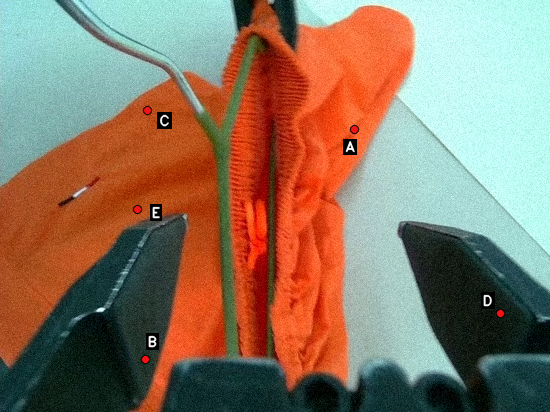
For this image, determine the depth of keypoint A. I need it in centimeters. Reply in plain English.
Keypoint A lies at roughly 27.1 centimeters from the camera.
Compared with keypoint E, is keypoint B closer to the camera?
yes
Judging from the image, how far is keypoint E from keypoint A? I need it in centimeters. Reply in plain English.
Keypoint A lies at a distance from keypoint E of about 17.7 centimeters.
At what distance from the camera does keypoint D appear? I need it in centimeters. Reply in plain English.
From the lens, keypoint D is about 6.2 centimeters away.
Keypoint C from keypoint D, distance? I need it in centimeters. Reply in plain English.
Keypoint D lies at a distance from keypoint C of about 26.2 centimeters.
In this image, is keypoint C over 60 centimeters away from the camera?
no
